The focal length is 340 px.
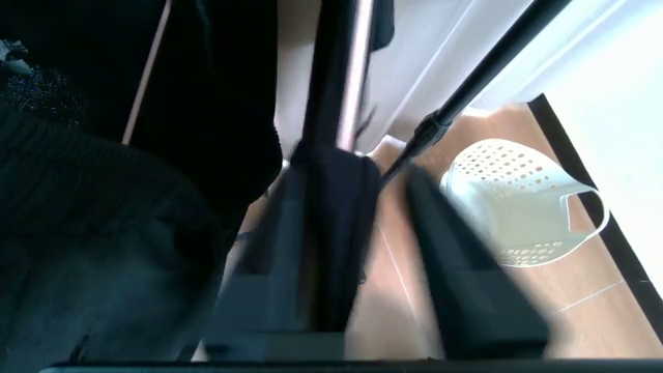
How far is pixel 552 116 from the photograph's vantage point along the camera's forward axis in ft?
4.355

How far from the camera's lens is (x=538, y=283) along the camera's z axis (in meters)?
1.203

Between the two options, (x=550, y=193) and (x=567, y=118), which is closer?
(x=550, y=193)

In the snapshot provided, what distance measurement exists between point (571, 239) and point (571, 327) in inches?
18.06

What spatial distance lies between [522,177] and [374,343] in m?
0.728

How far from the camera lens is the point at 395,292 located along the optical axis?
1.141 metres

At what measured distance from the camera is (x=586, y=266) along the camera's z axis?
1239mm

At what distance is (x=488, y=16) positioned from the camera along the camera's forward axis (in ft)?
2.146

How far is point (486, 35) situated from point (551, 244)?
0.635 m

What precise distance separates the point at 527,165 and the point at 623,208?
1.633 ft

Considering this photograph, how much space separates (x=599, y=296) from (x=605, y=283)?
62 mm

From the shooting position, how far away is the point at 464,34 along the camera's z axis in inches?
27.12

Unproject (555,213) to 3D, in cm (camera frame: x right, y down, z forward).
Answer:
(70.0, 8.4, 101.7)

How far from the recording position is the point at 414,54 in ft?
2.321

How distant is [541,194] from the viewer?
1.065 meters

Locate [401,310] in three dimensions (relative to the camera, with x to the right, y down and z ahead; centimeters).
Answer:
(24.5, 41.8, 112.2)

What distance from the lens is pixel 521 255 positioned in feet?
3.357

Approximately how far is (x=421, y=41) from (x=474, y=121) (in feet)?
2.537

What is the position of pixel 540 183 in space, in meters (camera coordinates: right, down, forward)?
(0.673, -0.009, 1.052)
